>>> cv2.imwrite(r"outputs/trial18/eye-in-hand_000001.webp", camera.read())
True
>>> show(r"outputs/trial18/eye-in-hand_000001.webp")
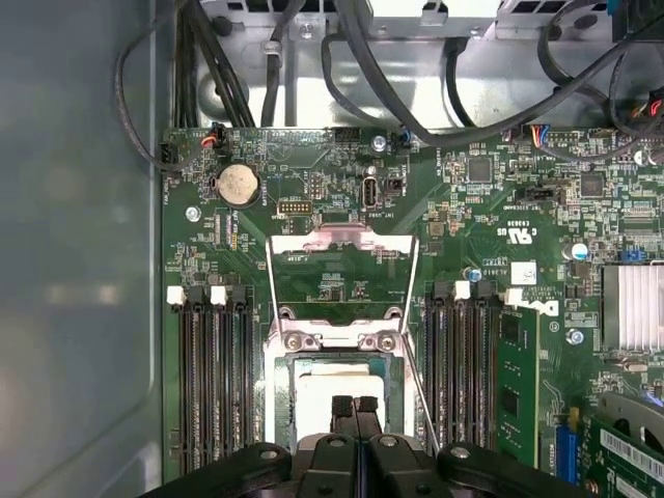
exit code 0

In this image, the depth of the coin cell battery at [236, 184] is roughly 204 mm.
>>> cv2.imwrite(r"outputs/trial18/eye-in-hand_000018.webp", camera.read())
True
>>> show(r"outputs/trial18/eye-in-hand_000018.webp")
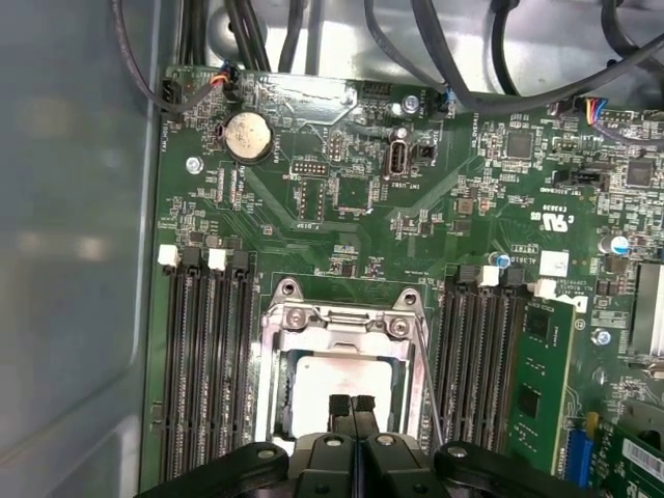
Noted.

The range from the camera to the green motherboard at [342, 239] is 188 mm.
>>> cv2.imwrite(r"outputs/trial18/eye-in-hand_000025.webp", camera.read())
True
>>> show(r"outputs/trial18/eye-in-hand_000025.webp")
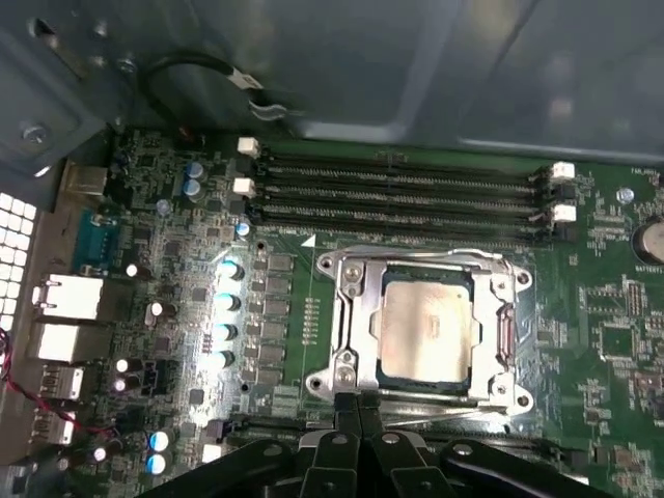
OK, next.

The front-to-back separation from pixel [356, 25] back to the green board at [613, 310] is 58 mm.
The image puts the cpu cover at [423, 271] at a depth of 195 mm.
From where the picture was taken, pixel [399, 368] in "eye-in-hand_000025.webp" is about 181 mm away.
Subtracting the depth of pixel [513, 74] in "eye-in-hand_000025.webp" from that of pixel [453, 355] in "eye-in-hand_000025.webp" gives 32 mm.
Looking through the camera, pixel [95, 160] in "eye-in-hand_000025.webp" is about 195 mm away.
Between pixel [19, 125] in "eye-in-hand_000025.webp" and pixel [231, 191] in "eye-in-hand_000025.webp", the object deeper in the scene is pixel [231, 191] in "eye-in-hand_000025.webp".
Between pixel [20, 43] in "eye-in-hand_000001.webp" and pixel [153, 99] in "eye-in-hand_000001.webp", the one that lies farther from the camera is pixel [153, 99] in "eye-in-hand_000001.webp".
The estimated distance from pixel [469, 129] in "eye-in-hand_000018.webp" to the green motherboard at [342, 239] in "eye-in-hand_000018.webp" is 76 mm.
